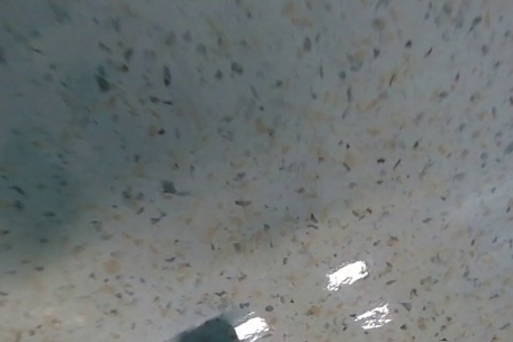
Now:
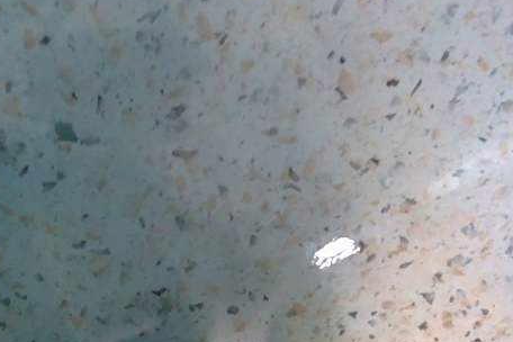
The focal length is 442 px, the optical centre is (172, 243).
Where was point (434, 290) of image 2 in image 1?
[411, 301]
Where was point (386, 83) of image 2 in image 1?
[378, 161]
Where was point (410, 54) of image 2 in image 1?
[393, 142]
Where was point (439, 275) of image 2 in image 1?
[414, 290]
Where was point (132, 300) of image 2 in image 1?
[202, 299]
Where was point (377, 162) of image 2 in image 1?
[370, 211]
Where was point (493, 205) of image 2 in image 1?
[452, 242]
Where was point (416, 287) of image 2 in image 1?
[398, 298]
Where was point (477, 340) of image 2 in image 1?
[444, 339]
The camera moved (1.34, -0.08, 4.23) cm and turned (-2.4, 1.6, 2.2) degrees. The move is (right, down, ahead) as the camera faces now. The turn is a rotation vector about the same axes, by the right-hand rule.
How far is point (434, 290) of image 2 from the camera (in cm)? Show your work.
In image 1: (411, 301)
Lens distortion: small
With the camera's turn undone = (411, 301) rotated by (2.4, -1.6, -2.2) degrees = (396, 273)
Disparity in x = 396 - 434 = -38 px
Pixels from centre = 396 - 172 = 224 px
Depth = (focal length * move right - pixels from centre * move ahead) / disparity = (442 * 1.34 - 224 * 4.23) / (-38) = (592.28 - 947.52) / (-38) = -355.24 / (-38) = 9.3 cm
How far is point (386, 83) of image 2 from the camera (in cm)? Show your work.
In image 1: (378, 161)
Lens distortion: small
With the camera's turn undone = (378, 161) rotated by (2.4, -1.6, -2.2) degrees = (361, 135)
Disparity in y = 135 - 83 = 52 px
Pixels from centre = 135 - 243 = -108 px
Depth = (focal length * move down - pixels from centre * move ahead) / disparity = (442 * (-0.08) - (-108) * 4.23) / 52 = (-35.36 - (-456.84)) / 52 = 421.48 / 52 = 8.1 cm
